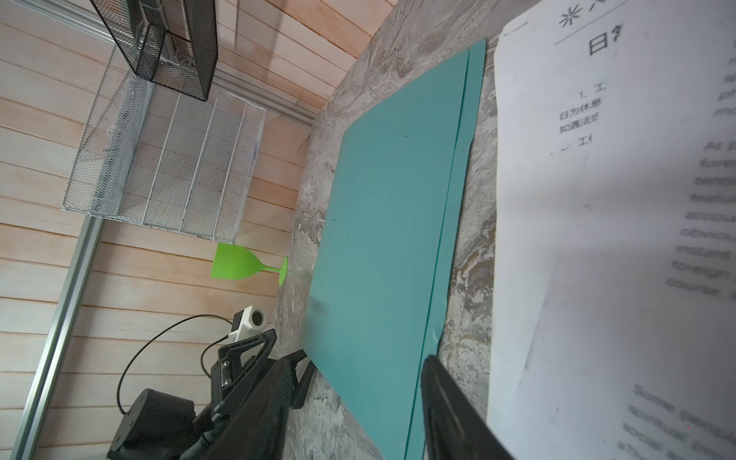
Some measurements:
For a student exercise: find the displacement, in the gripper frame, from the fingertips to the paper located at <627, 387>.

right 4 inches, then down 0 inches, then back 0 inches

